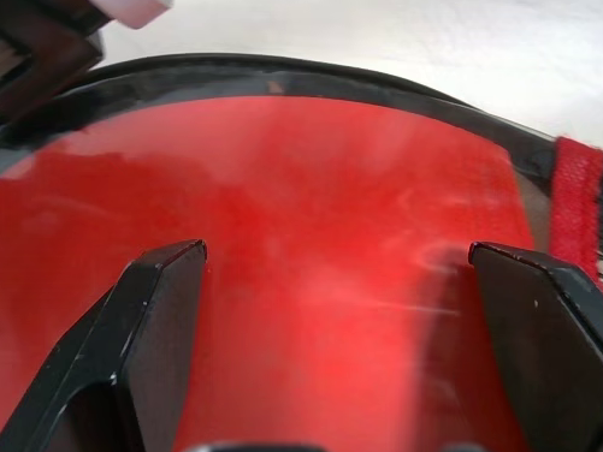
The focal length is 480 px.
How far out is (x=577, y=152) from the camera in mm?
123

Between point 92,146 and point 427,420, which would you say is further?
point 92,146

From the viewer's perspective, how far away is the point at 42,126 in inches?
5.30

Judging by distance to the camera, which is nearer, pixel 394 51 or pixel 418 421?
pixel 418 421

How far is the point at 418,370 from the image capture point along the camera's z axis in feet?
0.31

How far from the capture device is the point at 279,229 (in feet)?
0.38

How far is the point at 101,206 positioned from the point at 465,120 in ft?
0.34

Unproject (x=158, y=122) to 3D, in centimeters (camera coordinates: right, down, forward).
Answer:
(-4.2, -3.1, 13.9)

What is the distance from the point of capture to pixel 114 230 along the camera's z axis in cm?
11.7

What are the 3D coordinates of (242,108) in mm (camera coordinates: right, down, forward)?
(-18, -35, 141)

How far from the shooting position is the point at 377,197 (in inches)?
4.70

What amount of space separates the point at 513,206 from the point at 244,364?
0.07 m

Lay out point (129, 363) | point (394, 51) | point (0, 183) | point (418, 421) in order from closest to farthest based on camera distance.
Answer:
point (129, 363), point (418, 421), point (0, 183), point (394, 51)

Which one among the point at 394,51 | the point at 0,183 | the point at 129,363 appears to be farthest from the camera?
the point at 394,51

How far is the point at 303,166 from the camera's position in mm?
126

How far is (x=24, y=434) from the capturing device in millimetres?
55

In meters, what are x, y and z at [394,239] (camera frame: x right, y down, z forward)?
(0.022, 0.003, 0.112)

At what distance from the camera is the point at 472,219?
11.5cm

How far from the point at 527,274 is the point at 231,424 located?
0.06 meters

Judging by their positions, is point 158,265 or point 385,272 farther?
point 385,272

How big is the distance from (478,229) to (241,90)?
82mm

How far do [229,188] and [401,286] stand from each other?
0.164 feet

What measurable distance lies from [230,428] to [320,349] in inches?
0.91
